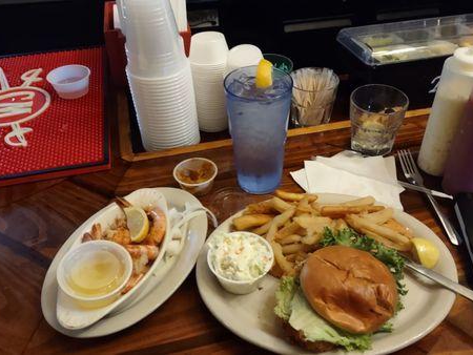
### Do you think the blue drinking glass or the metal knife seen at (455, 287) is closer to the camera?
The metal knife.

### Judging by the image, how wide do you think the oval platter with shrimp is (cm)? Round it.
~9 cm.

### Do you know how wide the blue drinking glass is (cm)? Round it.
~7 cm.

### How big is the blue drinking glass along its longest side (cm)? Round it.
~17 cm.

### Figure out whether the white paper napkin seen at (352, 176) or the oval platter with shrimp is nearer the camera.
The oval platter with shrimp.

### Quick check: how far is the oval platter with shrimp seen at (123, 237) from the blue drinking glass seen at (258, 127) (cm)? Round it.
~22 cm.

